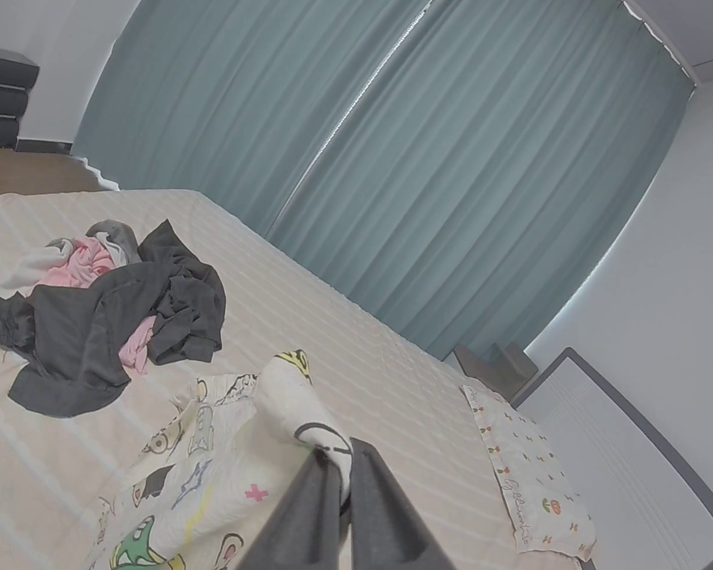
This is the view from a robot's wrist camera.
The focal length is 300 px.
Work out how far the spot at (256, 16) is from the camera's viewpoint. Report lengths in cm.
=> Around 128.3 centimeters.
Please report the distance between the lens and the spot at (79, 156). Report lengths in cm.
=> Around 156.8 centimeters.
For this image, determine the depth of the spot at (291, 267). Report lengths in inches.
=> Around 50.3 inches.
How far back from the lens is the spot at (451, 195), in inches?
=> Around 59.6 inches.
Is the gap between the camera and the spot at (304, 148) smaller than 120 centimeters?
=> No.
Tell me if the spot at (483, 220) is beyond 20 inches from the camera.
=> Yes.
